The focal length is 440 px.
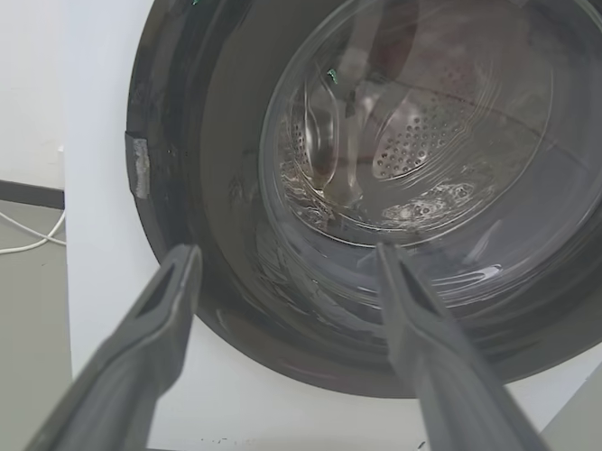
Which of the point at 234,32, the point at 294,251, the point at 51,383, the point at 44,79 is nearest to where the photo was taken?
the point at 234,32

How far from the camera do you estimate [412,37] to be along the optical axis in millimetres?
356

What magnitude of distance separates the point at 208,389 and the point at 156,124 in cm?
33.3

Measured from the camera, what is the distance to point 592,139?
376 mm

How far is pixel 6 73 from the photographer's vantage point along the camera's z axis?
88.5 cm

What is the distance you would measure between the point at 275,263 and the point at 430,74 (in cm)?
21.4

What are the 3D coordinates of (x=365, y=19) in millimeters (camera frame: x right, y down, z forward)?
(48, -155, 333)

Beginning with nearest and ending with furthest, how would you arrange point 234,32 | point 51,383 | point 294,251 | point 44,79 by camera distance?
point 234,32, point 294,251, point 51,383, point 44,79

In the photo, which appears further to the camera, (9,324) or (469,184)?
(9,324)

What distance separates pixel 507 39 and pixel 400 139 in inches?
4.65

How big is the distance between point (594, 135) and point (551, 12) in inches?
4.58

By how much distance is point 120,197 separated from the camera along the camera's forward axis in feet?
1.222

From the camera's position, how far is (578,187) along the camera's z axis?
398 mm

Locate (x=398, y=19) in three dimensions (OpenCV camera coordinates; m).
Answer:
(0.075, -0.159, 0.340)

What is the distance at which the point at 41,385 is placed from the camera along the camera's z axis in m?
0.657

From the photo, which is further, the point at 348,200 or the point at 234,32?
the point at 348,200

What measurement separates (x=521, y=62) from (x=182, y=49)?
0.274 metres

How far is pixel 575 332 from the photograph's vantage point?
0.429 metres

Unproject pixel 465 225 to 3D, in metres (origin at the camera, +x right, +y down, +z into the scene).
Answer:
(0.172, 0.001, 0.466)

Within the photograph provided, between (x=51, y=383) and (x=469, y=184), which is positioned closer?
(x=469, y=184)

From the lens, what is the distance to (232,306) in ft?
1.327

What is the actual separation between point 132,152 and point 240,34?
0.114 m

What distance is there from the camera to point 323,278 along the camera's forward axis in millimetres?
428
